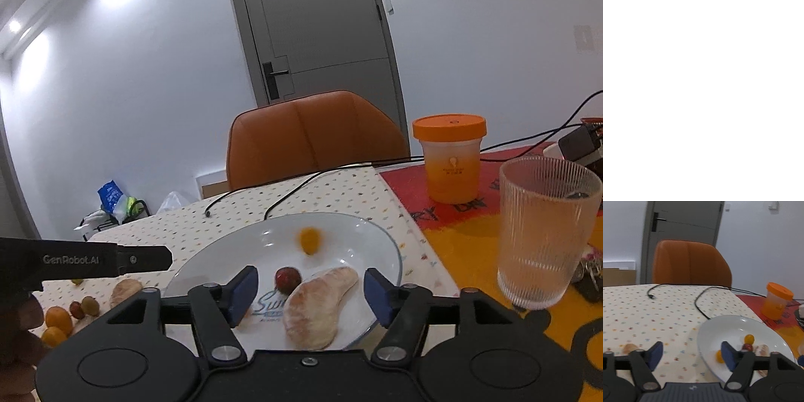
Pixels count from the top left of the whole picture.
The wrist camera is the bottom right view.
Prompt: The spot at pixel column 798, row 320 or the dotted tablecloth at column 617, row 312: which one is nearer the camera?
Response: the dotted tablecloth at column 617, row 312

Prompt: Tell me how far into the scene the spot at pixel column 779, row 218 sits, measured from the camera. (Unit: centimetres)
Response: around 82.5cm

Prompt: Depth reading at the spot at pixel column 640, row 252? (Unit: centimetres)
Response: around 144.4cm

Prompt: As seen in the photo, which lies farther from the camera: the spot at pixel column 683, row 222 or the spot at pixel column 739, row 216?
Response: the spot at pixel column 683, row 222

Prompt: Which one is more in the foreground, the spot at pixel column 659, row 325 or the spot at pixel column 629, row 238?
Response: the spot at pixel column 659, row 325

